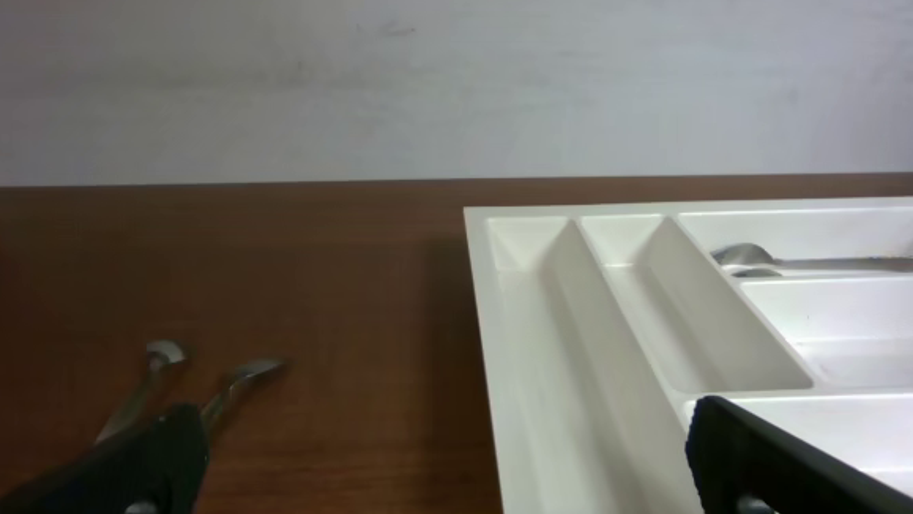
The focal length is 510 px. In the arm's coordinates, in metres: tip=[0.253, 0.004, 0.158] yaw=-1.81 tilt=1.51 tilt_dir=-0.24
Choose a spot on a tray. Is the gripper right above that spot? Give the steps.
Tray: at (626, 331)
Going straight down, the gripper lands: below the picture
Error right in the picture ≈ 0.107 m
Error up in the picture ≈ 0.177 m
Picture right, in the arm's axes = (cos(yaw), sin(yaw)) = (cos(-1.81), sin(-1.81)) = (-0.237, -0.972)
Picture up, in the arm's axes = (-sin(yaw), cos(yaw)) = (0.972, -0.237)
Move = error right * picture right + error up * picture up = 0.107 * (-0.237, -0.972) + 0.177 * (0.972, -0.237) = (0.147, -0.146) m
Goal = tip + move = (0.253, 0.004) + (0.147, -0.146) = (0.400, -0.142) m
Length of the move = sqrt(0.147^2 + (-0.146)^2) = 0.207 m
Lined up (within 0.02 m)? 0.207 >= 0.02, so no
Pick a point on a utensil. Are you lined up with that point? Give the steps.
Utensil: at (167, 353)
Going straight down, the gripper lands: below the picture
Error right in the picture ≈ -0.196 m
Error up in the picture ≈ 0.203 m
Picture right, in the arm's axes = (cos(yaw), sin(yaw)) = (cos(-1.81), sin(-1.81)) = (-0.237, -0.972)
Picture up, in the arm's axes = (-sin(yaw), cos(yaw)) = (0.972, -0.237)
Move = error right * picture right + error up * picture up = -0.196 * (-0.237, -0.972) + 0.203 * (0.972, -0.237) = (0.244, 0.142) m
Goal = tip + move = (0.253, 0.004) + (0.244, 0.142) = (0.497, 0.146) m
Length of the move = sqrt(0.244^2 + 0.142^2) = 0.282 m
Lined up (within 0.02 m)? 0.282 >= 0.02, so no
